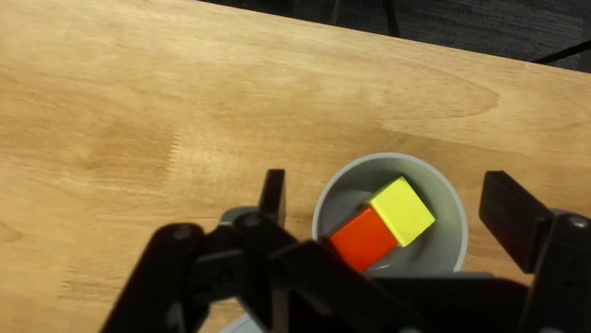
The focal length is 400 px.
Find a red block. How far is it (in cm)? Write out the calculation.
Position in the image: (364, 241)
Endpoints: (348, 222), (377, 259)
Apparent size = √((377 - 348)² + (259 - 222)²) = 47 px
True size ≈ 2.8 cm
Depth = focal length × true size / apparent size = 400 × 2.8 / 47 = 23.8 cm
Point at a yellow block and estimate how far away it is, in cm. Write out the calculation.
Position in the image: (397, 204)
Endpoints: (384, 187), (419, 234)
Apparent size = √((419 - 384)² + (234 - 187)²) = 59 px
True size ≈ 3.5 cm
Depth = focal length × true size / apparent size = 400 × 3.5 / 59 = 23.7 cm
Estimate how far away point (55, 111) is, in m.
0.280
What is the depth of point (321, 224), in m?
0.245
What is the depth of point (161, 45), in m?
0.290
